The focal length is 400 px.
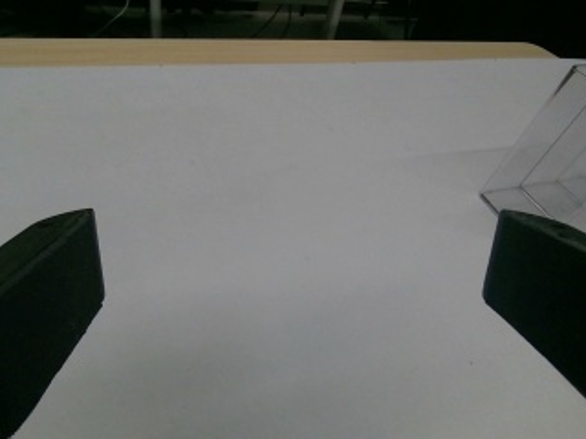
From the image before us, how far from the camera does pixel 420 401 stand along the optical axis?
0.630 feet

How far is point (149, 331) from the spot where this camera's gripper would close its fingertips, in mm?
115

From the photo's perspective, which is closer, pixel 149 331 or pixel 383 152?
pixel 149 331

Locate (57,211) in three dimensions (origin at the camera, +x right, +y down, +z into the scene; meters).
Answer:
(-0.136, -0.005, 0.221)

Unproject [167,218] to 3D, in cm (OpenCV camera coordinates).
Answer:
(-7.5, -0.1, 23.4)

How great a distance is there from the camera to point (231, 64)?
37.3 cm

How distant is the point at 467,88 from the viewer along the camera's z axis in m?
0.44

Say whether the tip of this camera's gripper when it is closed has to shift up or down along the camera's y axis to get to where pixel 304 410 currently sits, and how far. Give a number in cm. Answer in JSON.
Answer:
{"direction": "down", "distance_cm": 8.3}

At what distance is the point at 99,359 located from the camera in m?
0.17

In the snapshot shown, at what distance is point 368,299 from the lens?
0.23 meters

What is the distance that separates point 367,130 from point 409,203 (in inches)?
3.41

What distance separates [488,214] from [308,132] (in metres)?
0.15

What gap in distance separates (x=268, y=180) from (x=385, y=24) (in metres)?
2.37

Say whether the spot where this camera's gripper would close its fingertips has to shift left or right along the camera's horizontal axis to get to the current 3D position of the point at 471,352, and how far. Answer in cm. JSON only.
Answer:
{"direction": "right", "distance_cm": 9.2}

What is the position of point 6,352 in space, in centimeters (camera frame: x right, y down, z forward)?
(-4.4, 2.0, 5.8)

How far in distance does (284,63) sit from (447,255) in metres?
0.25

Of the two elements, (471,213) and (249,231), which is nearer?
(249,231)

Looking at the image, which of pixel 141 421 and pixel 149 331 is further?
pixel 149 331

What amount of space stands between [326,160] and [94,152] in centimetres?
16.5

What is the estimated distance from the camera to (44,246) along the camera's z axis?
2.74 inches

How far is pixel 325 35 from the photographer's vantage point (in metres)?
1.77

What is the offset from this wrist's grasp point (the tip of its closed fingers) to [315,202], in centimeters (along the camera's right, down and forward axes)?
(1.2, -1.4, 15.8)

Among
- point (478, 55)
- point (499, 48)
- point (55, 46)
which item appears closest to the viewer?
point (55, 46)

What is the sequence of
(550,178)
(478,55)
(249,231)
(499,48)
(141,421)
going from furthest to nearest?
(499,48)
(478,55)
(550,178)
(249,231)
(141,421)

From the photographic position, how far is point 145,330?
0.19 meters

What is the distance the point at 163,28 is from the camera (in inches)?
68.46
